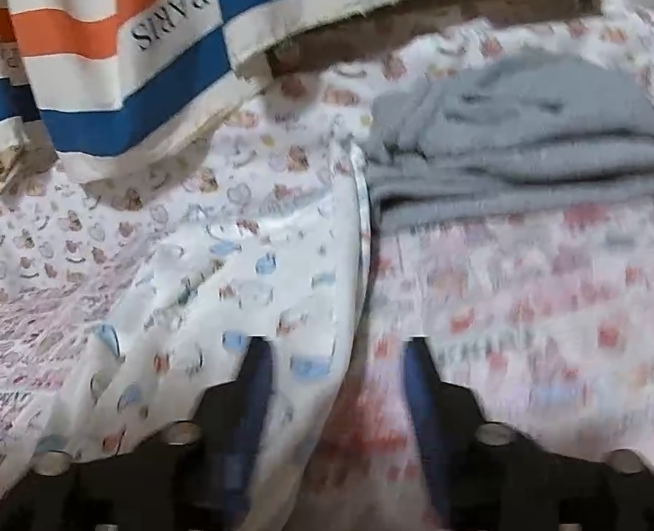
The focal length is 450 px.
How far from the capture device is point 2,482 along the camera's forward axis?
0.204 metres

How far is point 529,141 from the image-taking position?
31.6 cm

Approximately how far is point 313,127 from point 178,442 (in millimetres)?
518

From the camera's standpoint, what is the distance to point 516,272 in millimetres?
266

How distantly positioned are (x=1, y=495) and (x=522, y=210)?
1.405 ft

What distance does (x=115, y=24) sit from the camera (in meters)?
0.478

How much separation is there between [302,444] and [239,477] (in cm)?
11.3

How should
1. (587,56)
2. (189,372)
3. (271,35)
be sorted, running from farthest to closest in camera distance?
(587,56), (271,35), (189,372)

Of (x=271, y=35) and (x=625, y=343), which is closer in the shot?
(x=625, y=343)

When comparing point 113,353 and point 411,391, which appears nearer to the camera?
point 411,391

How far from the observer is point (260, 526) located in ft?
0.485

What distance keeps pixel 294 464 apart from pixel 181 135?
0.479 metres

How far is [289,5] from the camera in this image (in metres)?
0.430

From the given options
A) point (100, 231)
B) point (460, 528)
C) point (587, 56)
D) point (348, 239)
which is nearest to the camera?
point (460, 528)

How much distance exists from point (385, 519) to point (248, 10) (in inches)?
18.15

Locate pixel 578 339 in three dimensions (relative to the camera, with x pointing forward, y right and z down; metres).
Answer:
(0.196, 0.124, 0.039)

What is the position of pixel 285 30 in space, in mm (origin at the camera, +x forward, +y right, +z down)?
(434, -46, -252)

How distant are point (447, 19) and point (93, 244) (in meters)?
0.658

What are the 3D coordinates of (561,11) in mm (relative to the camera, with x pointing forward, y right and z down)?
(477, 321, -343)

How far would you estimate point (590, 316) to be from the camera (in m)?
0.205

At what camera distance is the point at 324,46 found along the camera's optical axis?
0.602 metres

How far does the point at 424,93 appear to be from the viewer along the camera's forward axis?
418 millimetres

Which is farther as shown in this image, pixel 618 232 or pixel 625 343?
pixel 618 232
